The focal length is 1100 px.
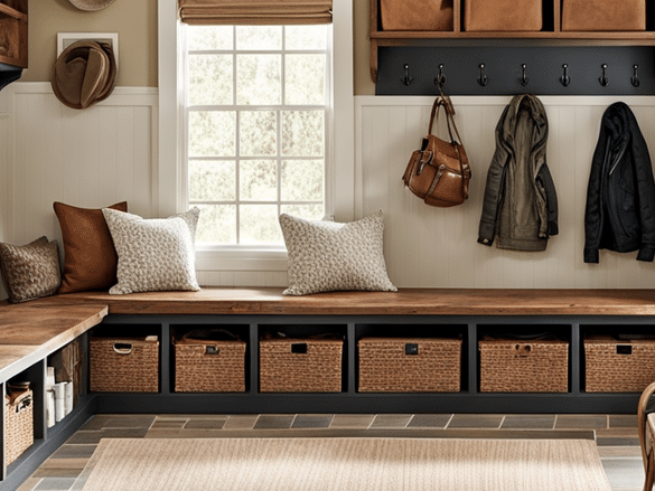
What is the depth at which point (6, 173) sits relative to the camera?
618 cm

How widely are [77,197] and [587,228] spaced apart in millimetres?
2888

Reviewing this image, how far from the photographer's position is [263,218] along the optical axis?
641 cm

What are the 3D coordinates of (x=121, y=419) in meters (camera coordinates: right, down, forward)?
(-1.06, 0.90, 5.64)

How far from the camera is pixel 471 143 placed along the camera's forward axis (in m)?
6.34

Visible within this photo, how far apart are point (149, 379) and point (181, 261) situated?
2.20 ft

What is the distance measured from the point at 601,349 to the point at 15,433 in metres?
3.05

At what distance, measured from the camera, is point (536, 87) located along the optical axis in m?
6.34

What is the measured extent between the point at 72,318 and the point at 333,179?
1805 mm

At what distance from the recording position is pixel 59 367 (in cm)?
517

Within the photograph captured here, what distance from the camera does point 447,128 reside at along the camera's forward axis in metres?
6.33

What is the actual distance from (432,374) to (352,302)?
0.56 metres

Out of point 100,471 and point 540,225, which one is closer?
point 100,471

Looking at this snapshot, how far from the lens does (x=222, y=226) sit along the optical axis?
640 centimetres

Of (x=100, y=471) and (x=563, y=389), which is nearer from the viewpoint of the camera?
(x=100, y=471)

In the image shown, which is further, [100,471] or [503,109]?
[503,109]

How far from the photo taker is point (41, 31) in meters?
6.23

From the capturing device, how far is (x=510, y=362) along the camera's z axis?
5839 mm

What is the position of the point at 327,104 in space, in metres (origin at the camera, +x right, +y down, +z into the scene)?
(0.00, -0.81, 6.35)

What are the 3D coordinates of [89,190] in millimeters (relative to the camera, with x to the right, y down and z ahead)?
(-1380, -317, 6308)

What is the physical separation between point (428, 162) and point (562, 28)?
1.04 m
